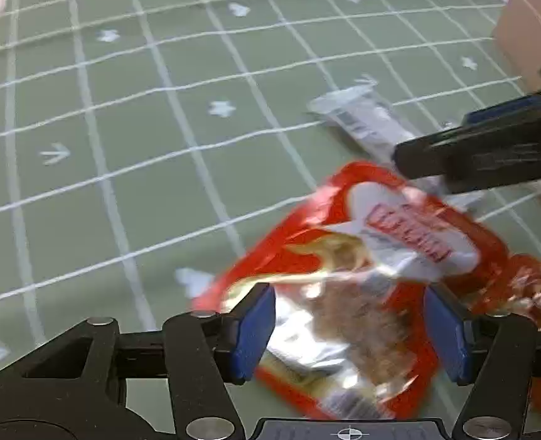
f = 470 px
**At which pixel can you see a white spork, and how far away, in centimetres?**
I can't find the white spork in this picture.

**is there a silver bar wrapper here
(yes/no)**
yes

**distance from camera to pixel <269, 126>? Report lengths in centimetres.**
Its depth is about 26.4 cm.

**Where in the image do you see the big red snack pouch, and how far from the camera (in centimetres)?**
<347, 299>, 19.2 cm

